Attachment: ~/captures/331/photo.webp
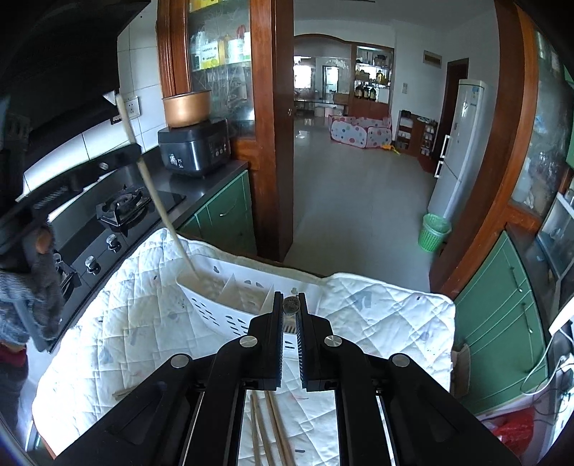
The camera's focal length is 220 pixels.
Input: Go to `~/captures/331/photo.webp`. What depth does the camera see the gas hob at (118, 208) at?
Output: 0.641 m
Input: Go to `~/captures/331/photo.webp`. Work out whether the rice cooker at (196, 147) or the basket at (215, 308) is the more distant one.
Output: the rice cooker
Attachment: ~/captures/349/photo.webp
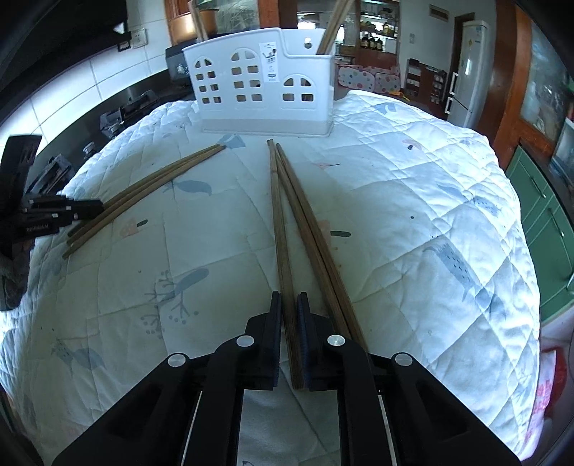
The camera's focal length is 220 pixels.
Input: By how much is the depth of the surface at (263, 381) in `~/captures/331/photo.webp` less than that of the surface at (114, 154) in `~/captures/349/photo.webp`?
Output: 0.248 m
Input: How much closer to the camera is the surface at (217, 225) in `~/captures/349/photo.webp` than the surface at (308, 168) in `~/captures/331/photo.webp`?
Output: 2.530 m
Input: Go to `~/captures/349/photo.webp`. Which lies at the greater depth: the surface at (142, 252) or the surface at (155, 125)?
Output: the surface at (155, 125)
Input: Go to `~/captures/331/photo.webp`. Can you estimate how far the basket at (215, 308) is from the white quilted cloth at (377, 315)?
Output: 0.288 m
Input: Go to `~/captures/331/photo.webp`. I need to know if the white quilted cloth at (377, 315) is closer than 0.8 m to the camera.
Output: yes
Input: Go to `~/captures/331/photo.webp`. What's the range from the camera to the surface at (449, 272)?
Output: 1.066 m
